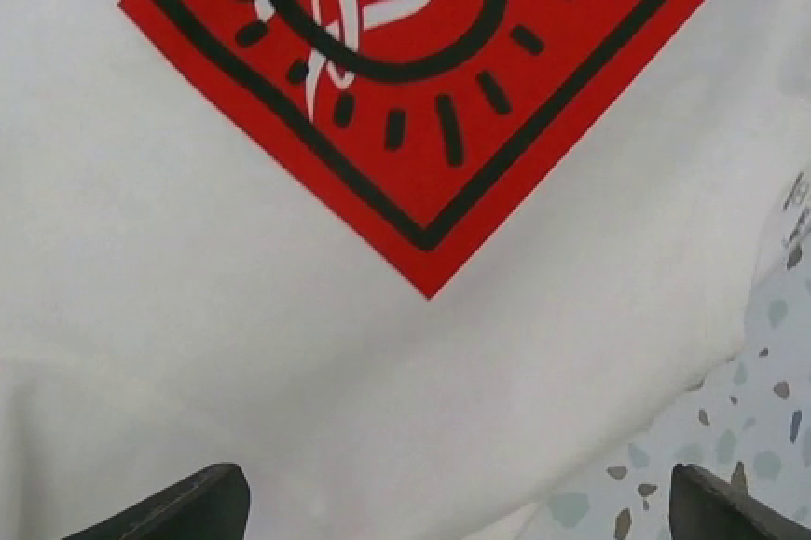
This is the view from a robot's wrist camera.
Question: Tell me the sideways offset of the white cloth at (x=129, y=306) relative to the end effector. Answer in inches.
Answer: The arm's lateral step to align the jaws with the white cloth at (x=129, y=306) is 4.1 inches to the left.

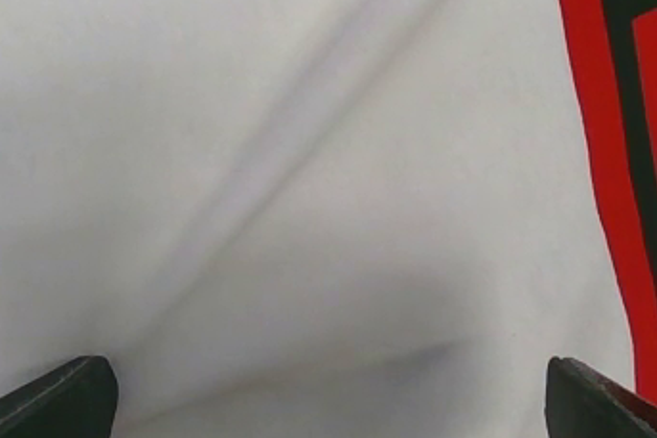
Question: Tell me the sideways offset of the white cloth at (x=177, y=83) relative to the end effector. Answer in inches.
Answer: The arm's lateral step to align the jaws with the white cloth at (x=177, y=83) is 1.1 inches to the left.

